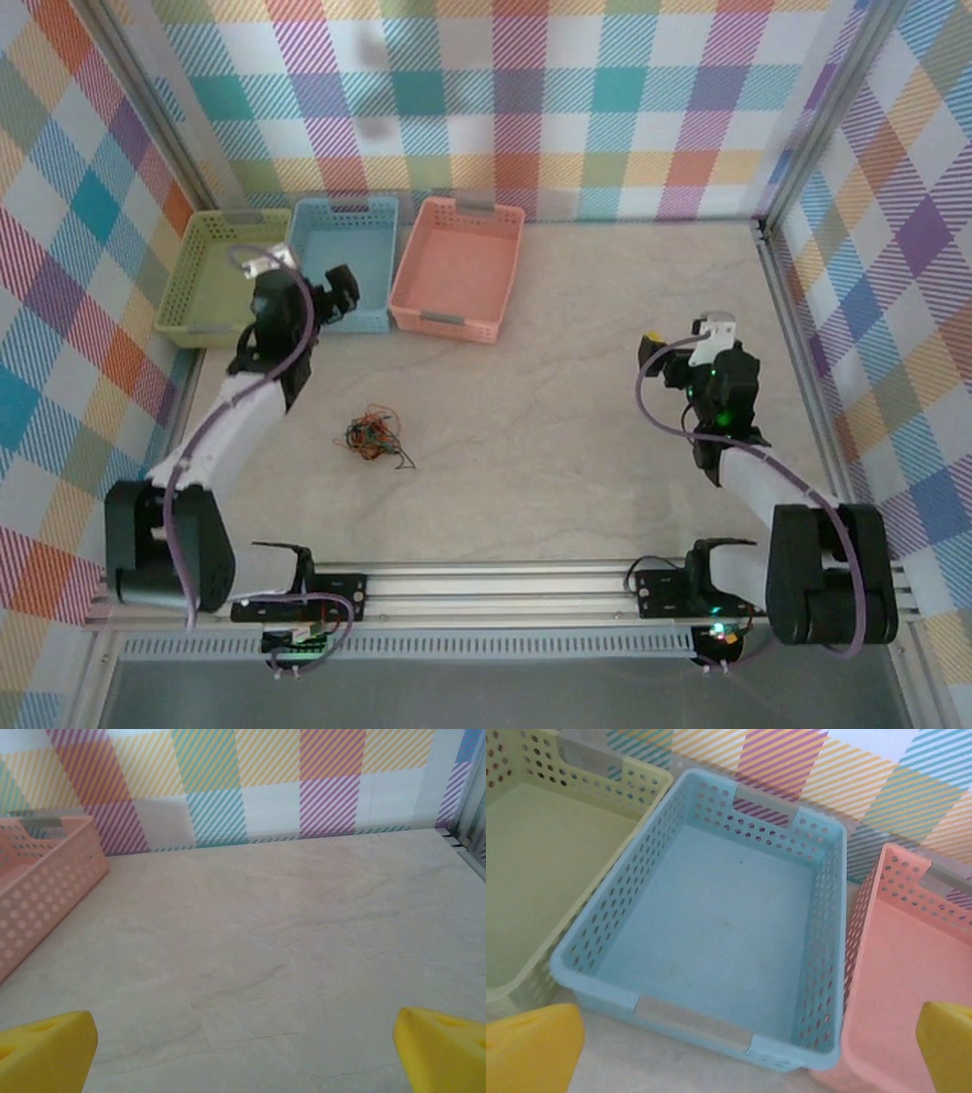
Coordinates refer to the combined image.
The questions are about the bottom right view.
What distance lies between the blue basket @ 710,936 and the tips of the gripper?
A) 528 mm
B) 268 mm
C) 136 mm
B) 268 mm
